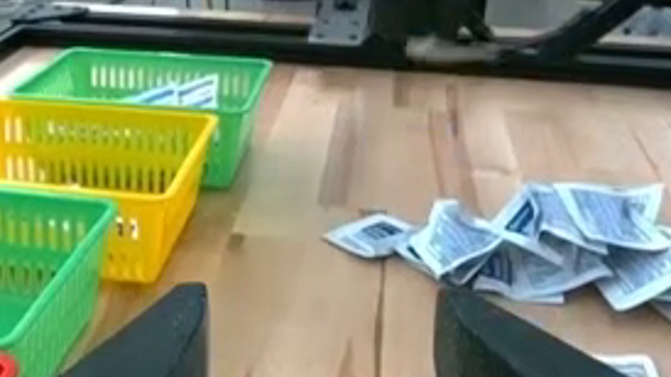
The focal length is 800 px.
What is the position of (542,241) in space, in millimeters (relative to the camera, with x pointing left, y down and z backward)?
(-108, 28, -433)

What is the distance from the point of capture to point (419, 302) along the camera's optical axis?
40.4 centimetres

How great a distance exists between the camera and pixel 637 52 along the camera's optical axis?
0.786 metres

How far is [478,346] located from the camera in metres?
0.092

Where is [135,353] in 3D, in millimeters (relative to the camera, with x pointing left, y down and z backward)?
(21, 17, -81)

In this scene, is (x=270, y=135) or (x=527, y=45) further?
(x=527, y=45)

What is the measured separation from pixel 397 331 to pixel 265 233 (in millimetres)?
113

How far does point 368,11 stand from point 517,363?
28.14 inches

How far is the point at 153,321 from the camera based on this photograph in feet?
0.296

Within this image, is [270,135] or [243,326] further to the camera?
[270,135]

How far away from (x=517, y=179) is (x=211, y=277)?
0.239 m

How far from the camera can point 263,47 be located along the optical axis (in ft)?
2.475

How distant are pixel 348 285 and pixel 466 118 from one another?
27.3 cm

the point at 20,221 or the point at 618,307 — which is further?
the point at 618,307

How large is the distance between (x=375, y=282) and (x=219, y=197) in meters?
0.130

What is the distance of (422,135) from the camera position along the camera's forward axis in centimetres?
60.9

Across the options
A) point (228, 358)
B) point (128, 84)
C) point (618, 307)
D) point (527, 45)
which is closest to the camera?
point (228, 358)

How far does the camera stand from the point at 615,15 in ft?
2.577

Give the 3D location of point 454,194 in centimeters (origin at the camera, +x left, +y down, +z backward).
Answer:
(-7.5, 0.4, -52.3)

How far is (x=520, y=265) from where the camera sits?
0.426 m

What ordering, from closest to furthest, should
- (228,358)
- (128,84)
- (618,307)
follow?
(228,358)
(618,307)
(128,84)

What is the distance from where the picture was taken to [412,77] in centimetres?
73.7

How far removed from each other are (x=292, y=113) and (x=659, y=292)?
1.050 feet
